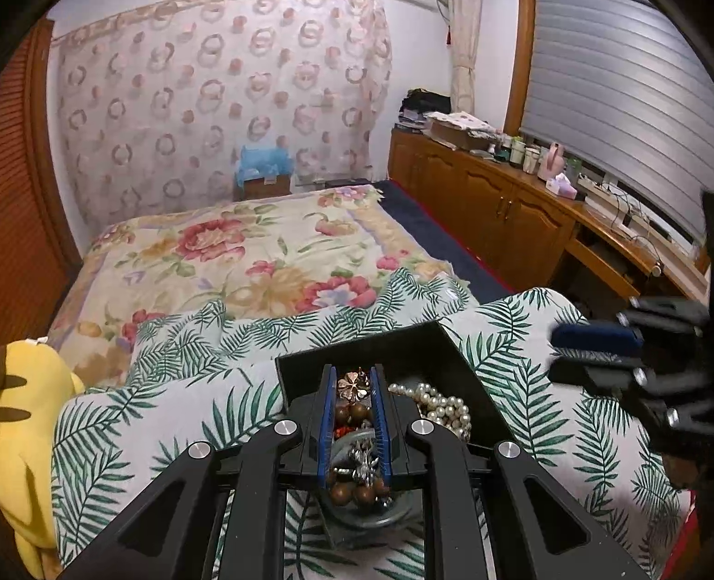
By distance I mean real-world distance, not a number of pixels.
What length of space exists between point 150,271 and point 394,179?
186.1 cm

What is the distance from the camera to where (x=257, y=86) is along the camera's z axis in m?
1.377

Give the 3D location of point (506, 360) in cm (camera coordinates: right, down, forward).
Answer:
(15.7, 7.2, 26.1)

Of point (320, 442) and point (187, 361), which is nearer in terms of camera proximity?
point (320, 442)

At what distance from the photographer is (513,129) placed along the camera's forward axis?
1.457 meters

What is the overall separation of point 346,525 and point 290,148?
2.022 metres

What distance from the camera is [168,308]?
2.078 ft

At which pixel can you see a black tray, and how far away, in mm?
(451, 353), 203 mm

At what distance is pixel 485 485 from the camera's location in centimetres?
6.0

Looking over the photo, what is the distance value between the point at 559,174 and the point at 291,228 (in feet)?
4.232

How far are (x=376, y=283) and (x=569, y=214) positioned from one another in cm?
95.5

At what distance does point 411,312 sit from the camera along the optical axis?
61.4 cm

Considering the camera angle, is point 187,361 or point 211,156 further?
point 211,156

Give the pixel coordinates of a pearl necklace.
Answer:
(439,406)

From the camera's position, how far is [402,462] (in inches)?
2.66

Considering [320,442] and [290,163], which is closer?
[320,442]

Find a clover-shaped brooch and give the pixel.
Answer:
[354,386]

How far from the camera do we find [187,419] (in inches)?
7.19

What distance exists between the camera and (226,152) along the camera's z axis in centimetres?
156.4

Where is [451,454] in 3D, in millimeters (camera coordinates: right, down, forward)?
(26, 45, 65)
